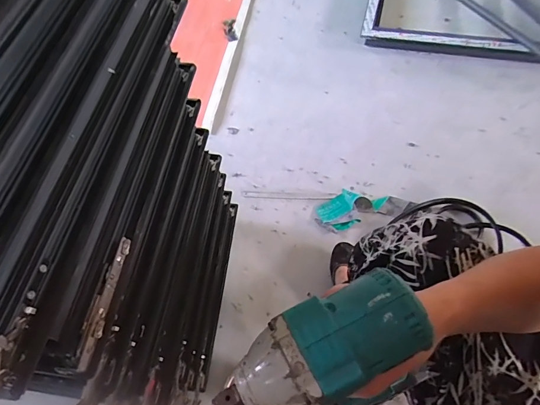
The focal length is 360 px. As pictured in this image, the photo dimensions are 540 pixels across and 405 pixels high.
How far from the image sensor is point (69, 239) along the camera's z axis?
0.343 meters

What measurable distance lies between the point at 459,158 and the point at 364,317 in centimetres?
109.5

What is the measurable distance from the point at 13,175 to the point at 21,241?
0.183ft

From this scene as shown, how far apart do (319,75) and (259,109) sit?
29.0cm

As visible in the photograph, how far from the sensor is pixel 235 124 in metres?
1.292

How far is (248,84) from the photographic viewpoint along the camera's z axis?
4.514 ft

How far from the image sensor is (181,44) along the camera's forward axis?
1698 mm

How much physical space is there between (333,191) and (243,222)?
286mm

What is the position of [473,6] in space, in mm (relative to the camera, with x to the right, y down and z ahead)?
(735, -707, 1453)

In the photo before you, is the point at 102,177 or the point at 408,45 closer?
the point at 102,177

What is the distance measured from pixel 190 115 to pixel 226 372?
1.868ft

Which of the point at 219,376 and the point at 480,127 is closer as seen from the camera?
the point at 219,376

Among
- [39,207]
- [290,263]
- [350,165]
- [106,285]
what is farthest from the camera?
[350,165]

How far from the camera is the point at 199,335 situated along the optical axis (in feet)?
2.440

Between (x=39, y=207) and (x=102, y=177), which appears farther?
(x=102, y=177)

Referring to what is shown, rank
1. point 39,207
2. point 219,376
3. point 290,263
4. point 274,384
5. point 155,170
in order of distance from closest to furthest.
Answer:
point 274,384
point 39,207
point 155,170
point 219,376
point 290,263

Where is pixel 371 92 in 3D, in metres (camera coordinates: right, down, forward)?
(0.340, -0.369, 1.304)

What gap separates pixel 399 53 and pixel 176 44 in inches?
37.69

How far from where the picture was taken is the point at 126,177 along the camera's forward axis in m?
0.424

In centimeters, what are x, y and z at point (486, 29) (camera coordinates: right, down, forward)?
(73.8, -58.3, 136.1)

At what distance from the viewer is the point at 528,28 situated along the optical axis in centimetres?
132.8

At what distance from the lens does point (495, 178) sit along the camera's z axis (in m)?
1.102

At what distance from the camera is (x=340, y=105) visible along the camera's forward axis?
1.293m
